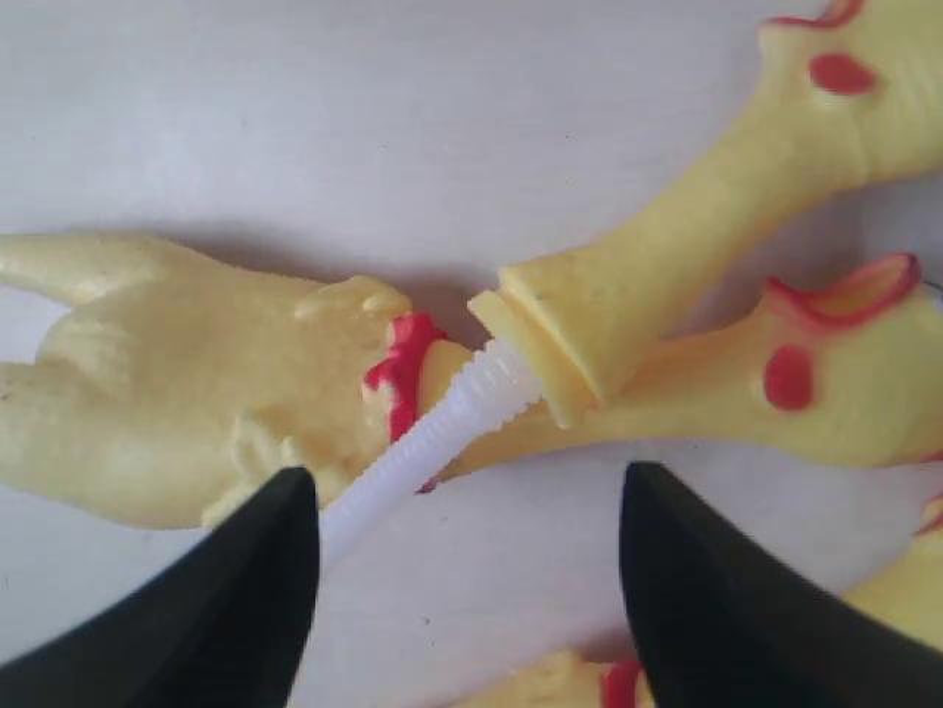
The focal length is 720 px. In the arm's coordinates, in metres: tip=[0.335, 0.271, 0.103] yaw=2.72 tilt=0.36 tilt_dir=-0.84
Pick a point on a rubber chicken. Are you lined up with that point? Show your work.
Rubber chicken: at (840, 117)
Spot straight below the gripper: (552, 415)
Gap right in the image: about 0.058 m
Gap up in the image: about 0.071 m
Image right, in the arm's axes = (cos(yaw), sin(yaw)) = (cos(2.72), sin(2.72)) = (-0.912, 0.409)
Image up, in the arm's axes = (-sin(yaw), cos(yaw)) = (-0.409, -0.912)
Move = gap right * image right + gap up * image up = 0.058 * (-0.912, 0.409) + 0.071 * (-0.409, -0.912) = (-0.082, -0.041) m
Target = tip + move = (0.335, 0.271) + (-0.082, -0.041) = (0.253, 0.230) m
Distance to move = sqrt((-0.082)^2 + (-0.041)^2) = 0.092 m
Lined up (within 0.02 m)? 0.092 >= 0.02, so no
